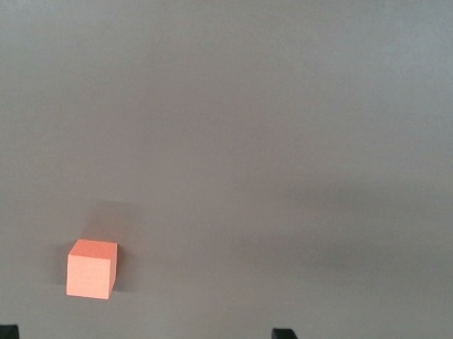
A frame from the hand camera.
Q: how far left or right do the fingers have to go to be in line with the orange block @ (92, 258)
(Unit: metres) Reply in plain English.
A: Centering the tool tip on the orange block @ (92, 258) calls for a sideways translation of 0.103 metres left.
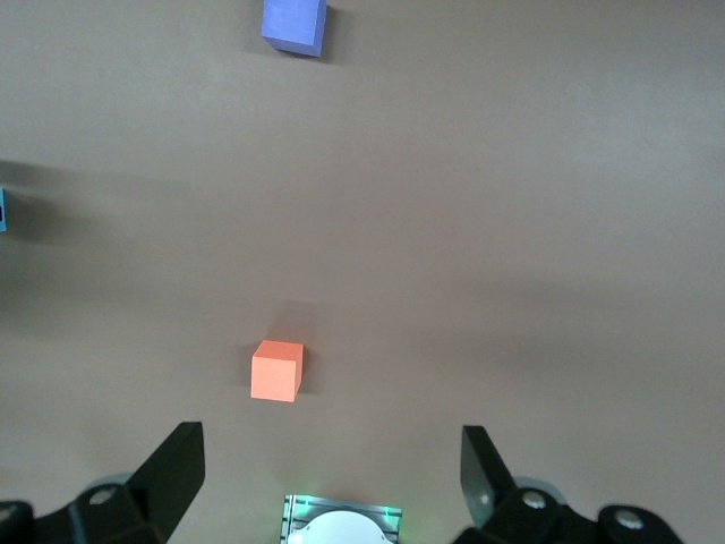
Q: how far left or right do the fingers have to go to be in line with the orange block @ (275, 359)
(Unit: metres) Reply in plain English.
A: Centering the tool tip on the orange block @ (275, 359) calls for a sideways translation of 0.106 metres left.
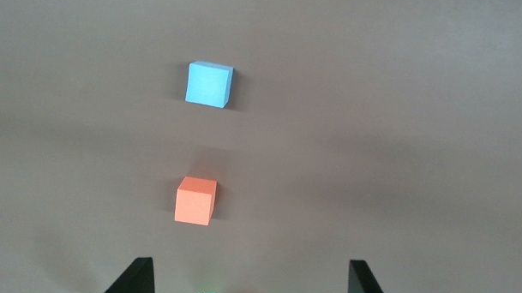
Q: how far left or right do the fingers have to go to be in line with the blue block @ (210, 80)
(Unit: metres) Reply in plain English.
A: Centering the tool tip on the blue block @ (210, 80) calls for a sideways translation of 0.087 metres left.
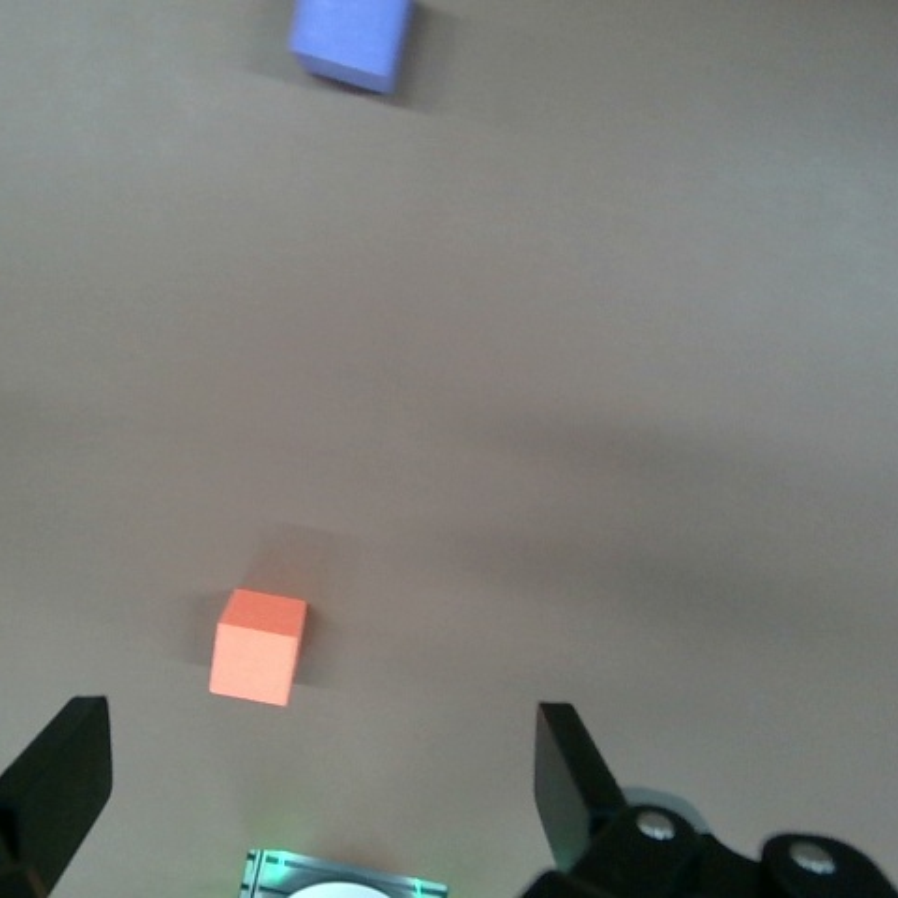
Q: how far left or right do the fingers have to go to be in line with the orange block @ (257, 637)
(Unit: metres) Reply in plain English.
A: Centering the tool tip on the orange block @ (257, 637) calls for a sideways translation of 0.076 metres left.
